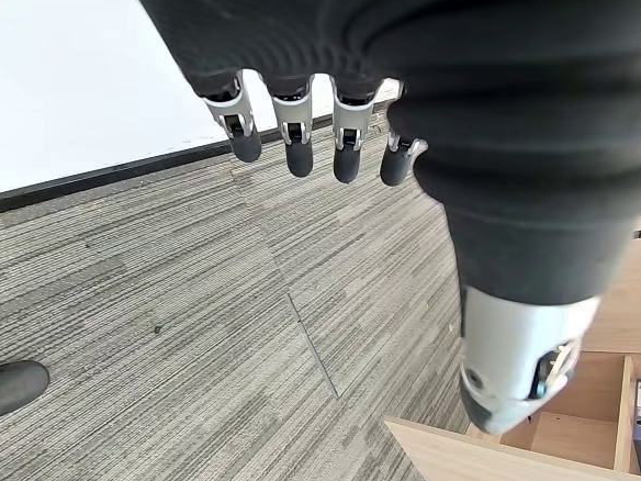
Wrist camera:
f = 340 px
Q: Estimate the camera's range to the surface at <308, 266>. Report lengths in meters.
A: 0.837 m.
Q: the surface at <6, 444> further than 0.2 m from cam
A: Yes.
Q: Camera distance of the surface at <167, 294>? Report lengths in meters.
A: 0.604 m.
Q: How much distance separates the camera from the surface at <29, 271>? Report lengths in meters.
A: 0.487 m.
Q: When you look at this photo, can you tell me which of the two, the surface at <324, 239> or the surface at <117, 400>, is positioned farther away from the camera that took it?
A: The surface at <324, 239>.
